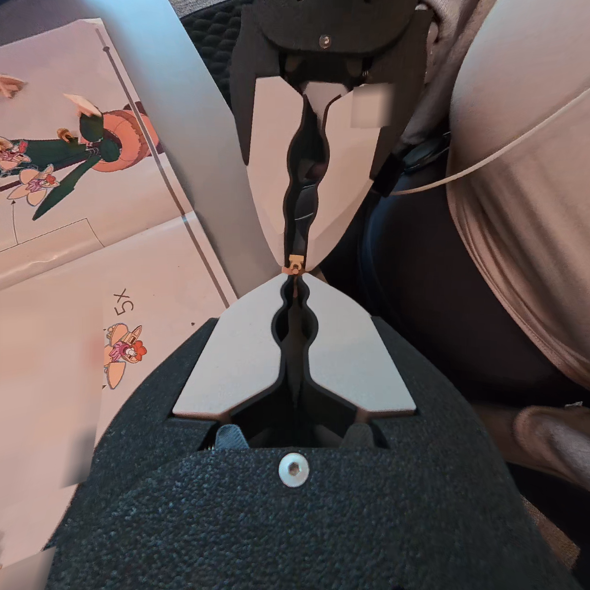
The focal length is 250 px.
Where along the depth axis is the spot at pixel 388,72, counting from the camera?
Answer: 4.5 in or so.
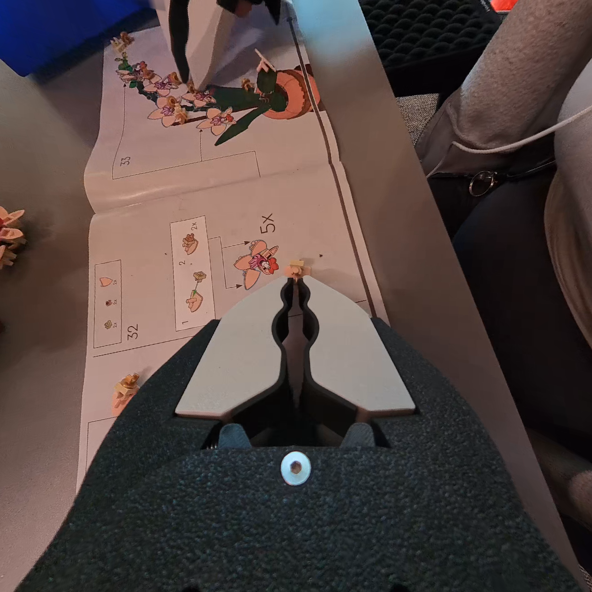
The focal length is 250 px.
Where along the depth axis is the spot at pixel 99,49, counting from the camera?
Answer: 9.0 in or so.
